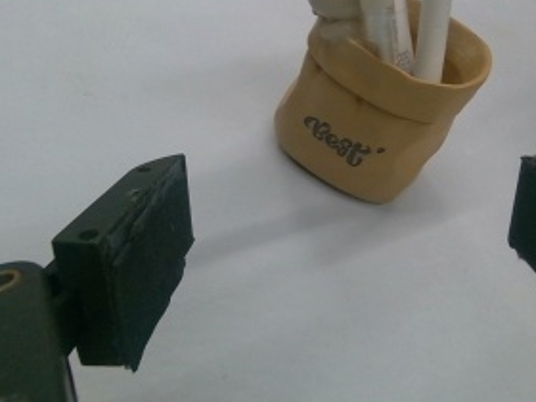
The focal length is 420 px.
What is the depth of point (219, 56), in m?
0.27
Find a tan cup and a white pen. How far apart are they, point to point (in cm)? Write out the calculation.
Tan cup: at (362, 119), depth ≈ 17.5 cm
White pen: at (435, 25), depth ≈ 17.8 cm
Difference in the image plane ≈ 5.2 cm
Depth difference = 17.8 − 17.5 = 0.3 cm
Total distance = √(difference in the image plane² + depth difference²) = √(5.2² + 0.3²) = 5.2 cm
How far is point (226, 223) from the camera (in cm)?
18.7
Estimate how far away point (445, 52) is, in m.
0.20
